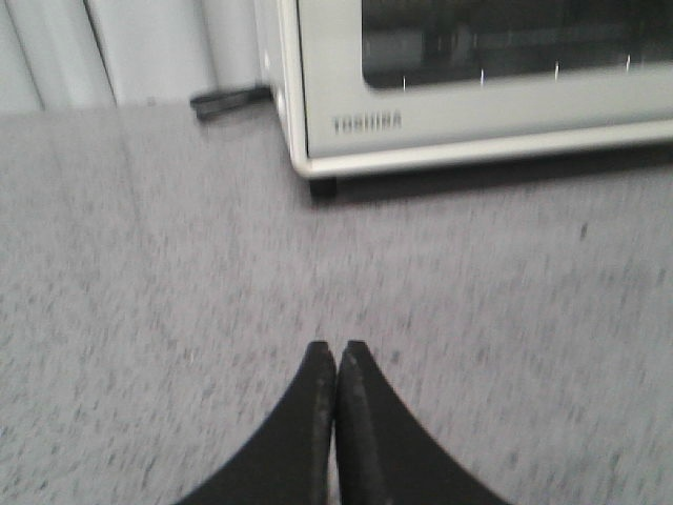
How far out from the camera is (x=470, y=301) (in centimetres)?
23.9

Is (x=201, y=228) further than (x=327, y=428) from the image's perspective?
Yes

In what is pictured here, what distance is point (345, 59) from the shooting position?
0.280 meters

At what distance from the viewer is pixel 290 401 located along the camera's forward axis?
0.280 ft

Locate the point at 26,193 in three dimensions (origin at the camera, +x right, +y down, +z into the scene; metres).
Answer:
(-0.224, -0.028, 0.378)

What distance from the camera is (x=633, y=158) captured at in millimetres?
370

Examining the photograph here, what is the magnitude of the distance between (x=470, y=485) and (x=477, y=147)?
0.259 metres

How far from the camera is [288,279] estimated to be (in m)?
0.263

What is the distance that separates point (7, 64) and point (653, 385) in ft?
1.999

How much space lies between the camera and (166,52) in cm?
54.7

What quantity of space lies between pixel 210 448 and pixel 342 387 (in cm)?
11.0

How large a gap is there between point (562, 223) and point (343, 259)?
0.127 m

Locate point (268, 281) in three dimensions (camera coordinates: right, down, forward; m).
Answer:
(-0.035, 0.025, 0.263)

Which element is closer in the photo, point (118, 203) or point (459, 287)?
point (459, 287)

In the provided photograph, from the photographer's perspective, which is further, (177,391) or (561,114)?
(561,114)

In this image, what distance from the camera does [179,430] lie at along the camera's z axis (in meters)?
0.186

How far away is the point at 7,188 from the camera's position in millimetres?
386

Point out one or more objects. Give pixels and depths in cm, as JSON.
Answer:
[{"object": "dark strip", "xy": [226, 100], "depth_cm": 51.4}]
